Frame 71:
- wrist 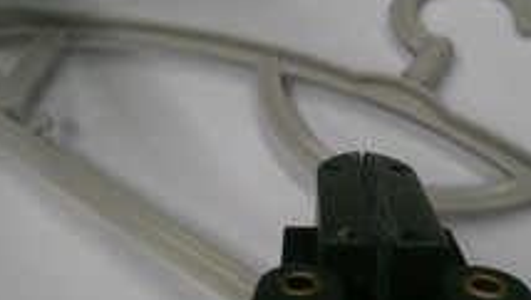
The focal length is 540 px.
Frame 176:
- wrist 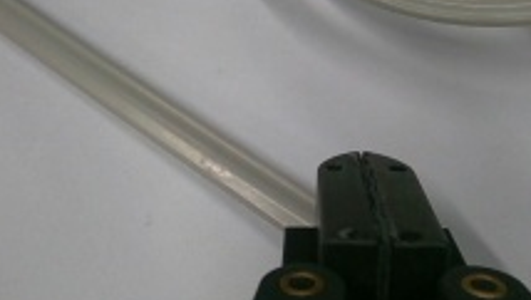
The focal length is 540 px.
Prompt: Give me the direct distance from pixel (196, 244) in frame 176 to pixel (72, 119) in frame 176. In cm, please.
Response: The distance is about 4.9 cm.

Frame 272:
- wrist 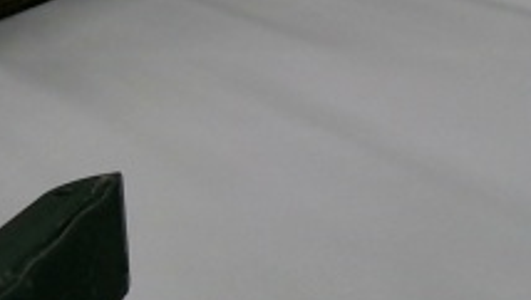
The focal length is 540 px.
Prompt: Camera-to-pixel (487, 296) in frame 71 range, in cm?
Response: The depth is 6.8 cm.

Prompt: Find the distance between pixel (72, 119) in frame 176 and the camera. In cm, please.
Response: 14.5 cm, roughly.

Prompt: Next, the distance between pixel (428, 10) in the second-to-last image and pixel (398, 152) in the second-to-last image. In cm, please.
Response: Best guess: 3.9 cm.

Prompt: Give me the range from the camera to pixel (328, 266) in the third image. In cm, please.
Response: 21.7 cm or so.

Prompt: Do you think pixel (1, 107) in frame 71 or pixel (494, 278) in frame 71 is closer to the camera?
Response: Pixel (494, 278) in frame 71 is closer to the camera.

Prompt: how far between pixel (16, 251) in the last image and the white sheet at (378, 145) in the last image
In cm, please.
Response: My estimate is 22.3 cm.

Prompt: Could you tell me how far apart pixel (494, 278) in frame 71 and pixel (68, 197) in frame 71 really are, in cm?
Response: Close to 18.1 cm.

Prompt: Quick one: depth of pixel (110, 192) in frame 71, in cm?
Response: Roughly 21.2 cm.

